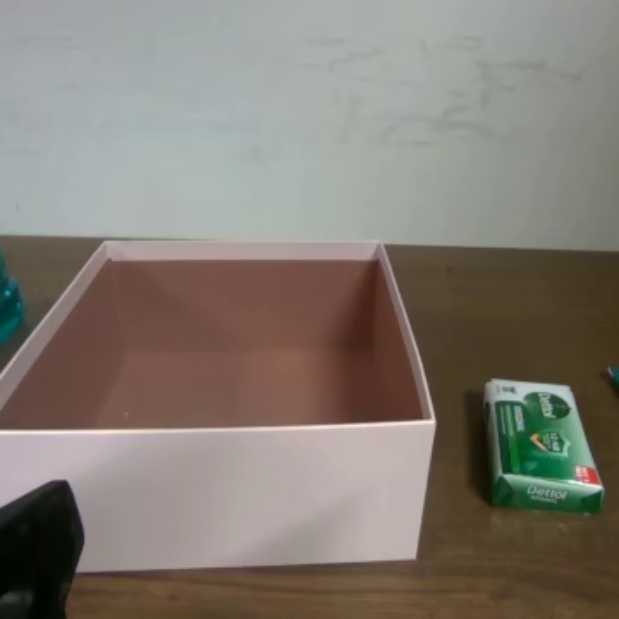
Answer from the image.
Q1. How far does the green packet located at (542, 461) sit from the gripper fingertips? I need it in cm.
A1. Right now, the green packet located at (542, 461) is 24.0 cm from the gripper tips.

